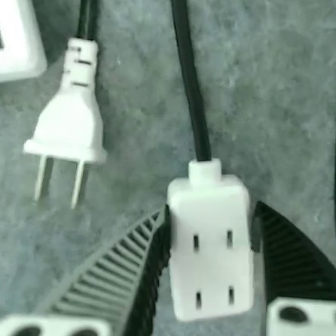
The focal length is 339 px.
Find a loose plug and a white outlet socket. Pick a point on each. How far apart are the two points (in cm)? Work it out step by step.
Loose plug: pixel (66, 132), depth ≈ 10.7 cm
White outlet socket: pixel (209, 264), depth ≈ 11.6 cm
Difference in the image plane ≈ 6.3 cm
Depth difference = 11.6 − 10.7 = 0.9 cm
Total distance = √(difference in the image plane² + depth difference²) = √(6.3² + 0.9²) = 6.4 cm
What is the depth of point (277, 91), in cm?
12.9
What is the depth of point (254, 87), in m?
0.13
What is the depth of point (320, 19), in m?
0.13
